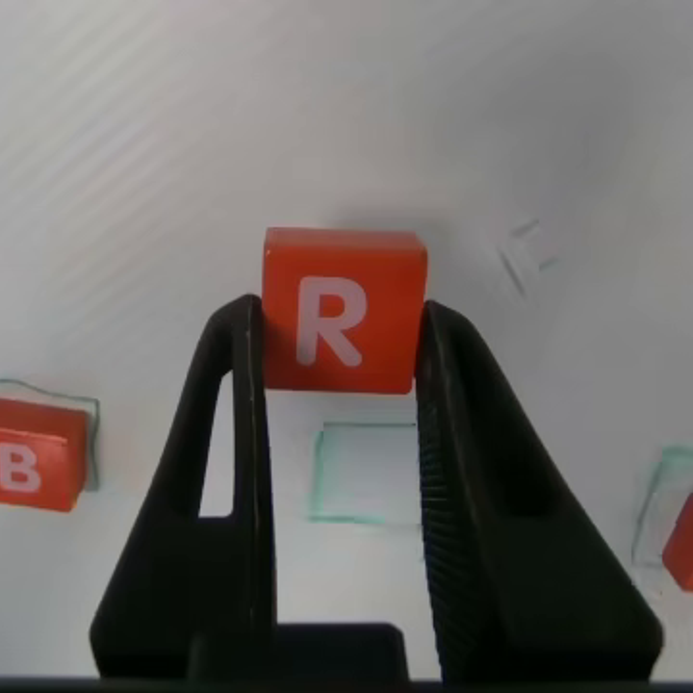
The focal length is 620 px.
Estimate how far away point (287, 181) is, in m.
0.161
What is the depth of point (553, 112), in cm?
15.1
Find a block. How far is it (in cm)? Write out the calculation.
Location: (341, 276)
Edges: (265, 308), (421, 313)
Span in pixels = √((421 − 265)² + (313 − 308)²) = 156 px
True span ≈ 2.9 cm
Distance = focal length × true span ÷ span in pixels = 620 × 2.9 ÷ 156 = 11.5 cm
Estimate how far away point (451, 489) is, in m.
0.088
